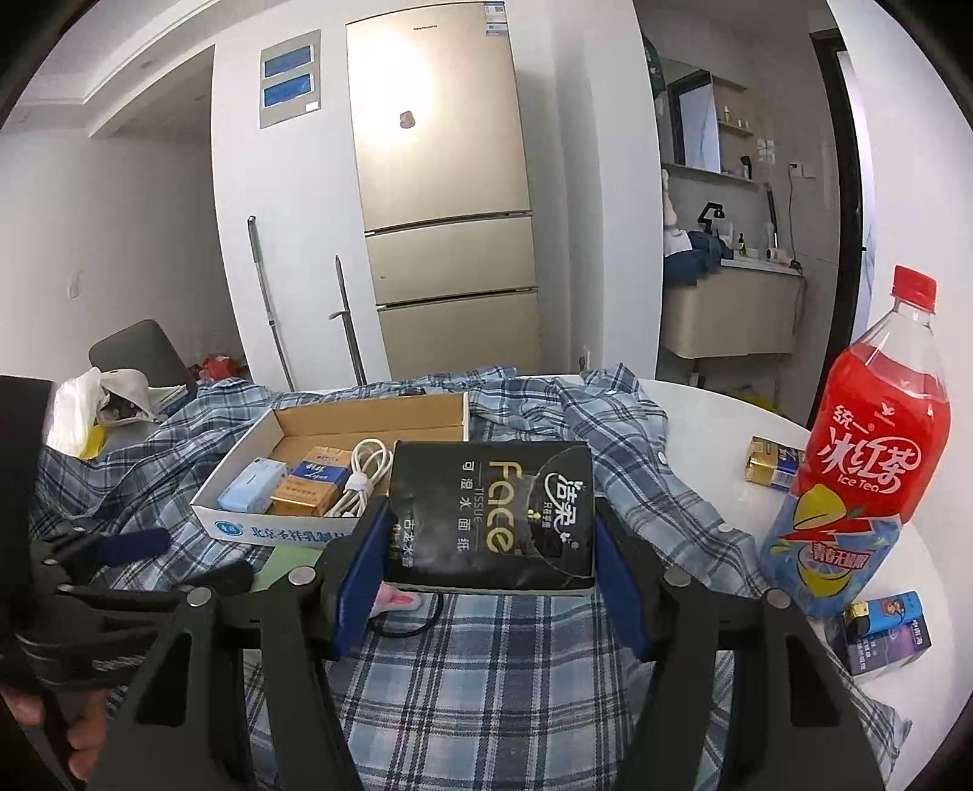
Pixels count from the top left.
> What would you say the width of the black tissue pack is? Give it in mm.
It measures about 58 millimeters.
